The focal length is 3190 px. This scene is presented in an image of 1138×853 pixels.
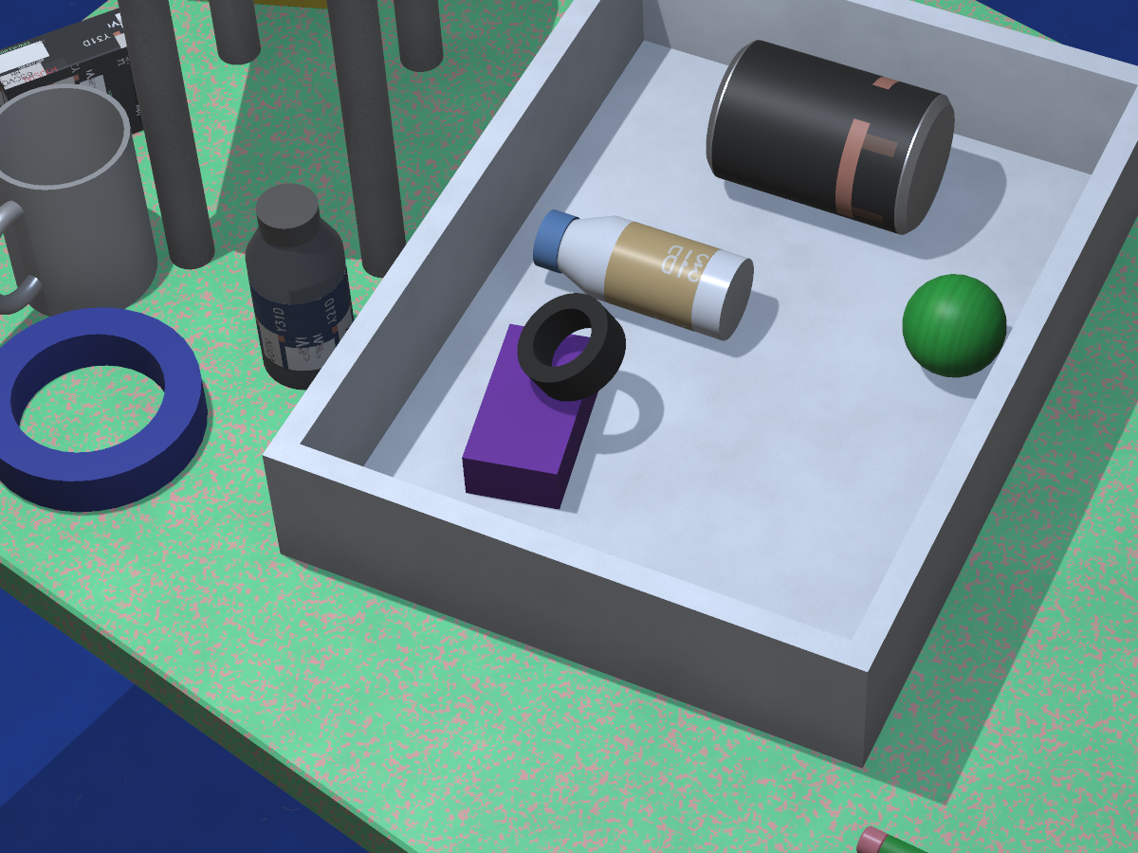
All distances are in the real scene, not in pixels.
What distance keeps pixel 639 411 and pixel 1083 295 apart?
0.742ft

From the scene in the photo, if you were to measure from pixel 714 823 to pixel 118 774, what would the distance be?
1.016 metres

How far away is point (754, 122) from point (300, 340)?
0.255m

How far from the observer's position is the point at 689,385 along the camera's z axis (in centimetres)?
157.9

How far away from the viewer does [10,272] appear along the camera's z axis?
1651 mm

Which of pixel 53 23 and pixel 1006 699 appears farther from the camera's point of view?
pixel 53 23

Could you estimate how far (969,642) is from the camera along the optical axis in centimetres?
147.7

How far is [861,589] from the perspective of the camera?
1.495 meters

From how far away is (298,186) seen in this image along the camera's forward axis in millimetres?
1532

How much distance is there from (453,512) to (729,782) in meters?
0.174

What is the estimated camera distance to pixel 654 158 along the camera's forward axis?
168.0 cm

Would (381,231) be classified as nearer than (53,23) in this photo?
Yes

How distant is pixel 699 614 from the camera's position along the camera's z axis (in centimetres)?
140.3

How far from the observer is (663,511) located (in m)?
1.530

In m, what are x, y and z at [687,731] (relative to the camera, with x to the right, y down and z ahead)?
(0.054, 0.139, 1.452)

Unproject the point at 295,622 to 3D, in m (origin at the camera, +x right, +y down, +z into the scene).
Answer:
(-0.129, 0.092, 1.500)

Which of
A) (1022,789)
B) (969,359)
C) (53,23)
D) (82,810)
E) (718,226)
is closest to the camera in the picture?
(1022,789)
